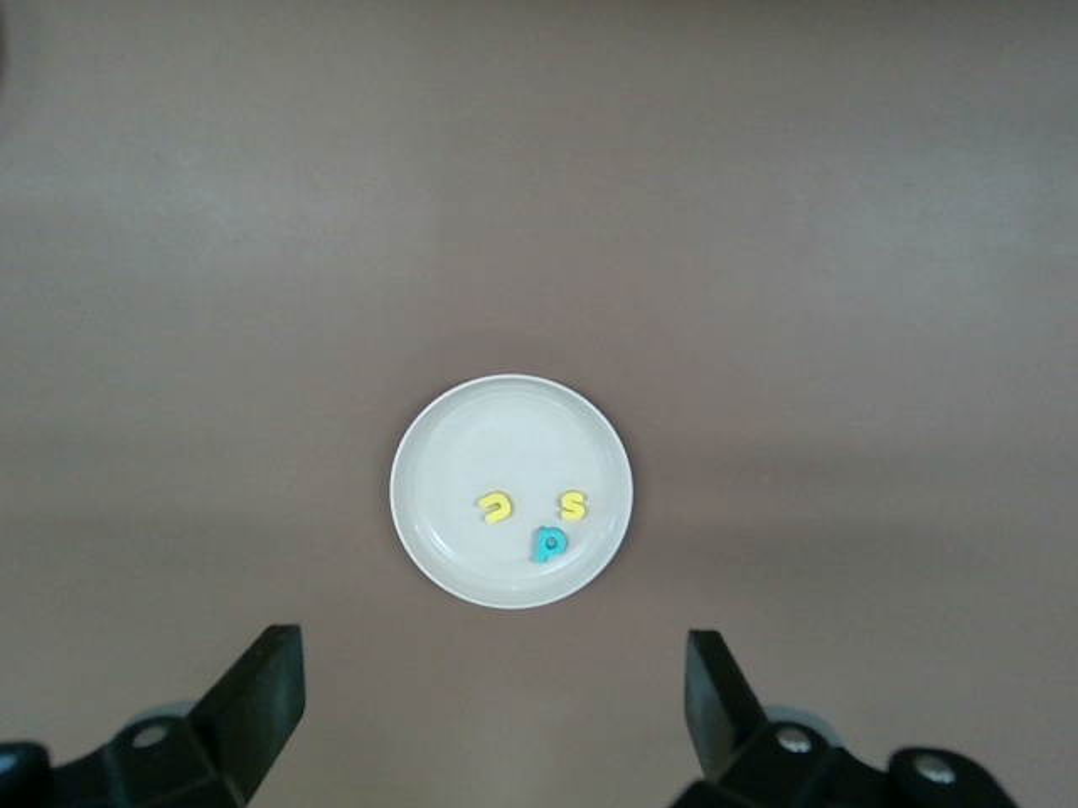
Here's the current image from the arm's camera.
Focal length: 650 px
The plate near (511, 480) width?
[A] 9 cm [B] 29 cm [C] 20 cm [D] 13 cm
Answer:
C
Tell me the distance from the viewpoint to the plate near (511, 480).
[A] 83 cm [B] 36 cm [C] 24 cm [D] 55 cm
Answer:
D
